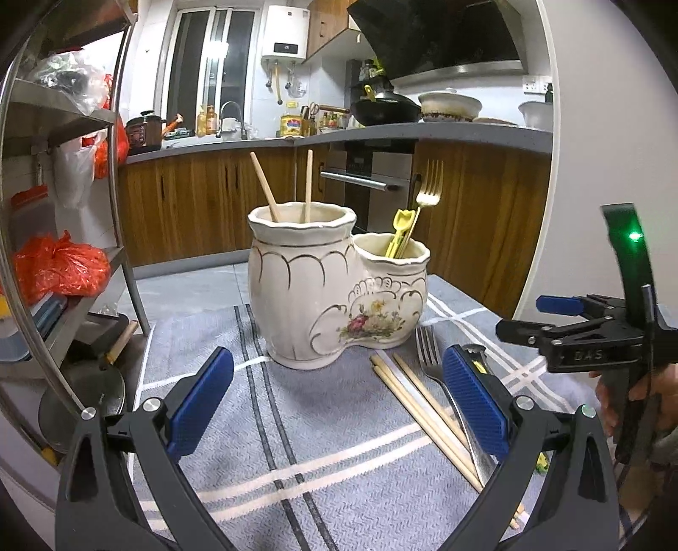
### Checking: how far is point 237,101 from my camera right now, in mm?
Roughly 1683 millimeters.

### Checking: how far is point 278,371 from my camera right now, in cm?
That's 21.9 centimeters.

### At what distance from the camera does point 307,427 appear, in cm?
Roughly 16.8 centimeters from the viewpoint.

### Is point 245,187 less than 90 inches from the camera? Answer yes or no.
yes

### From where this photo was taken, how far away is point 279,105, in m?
Around 1.736 meters.

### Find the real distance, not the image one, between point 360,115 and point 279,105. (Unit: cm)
Best guess: 108.3 centimeters.

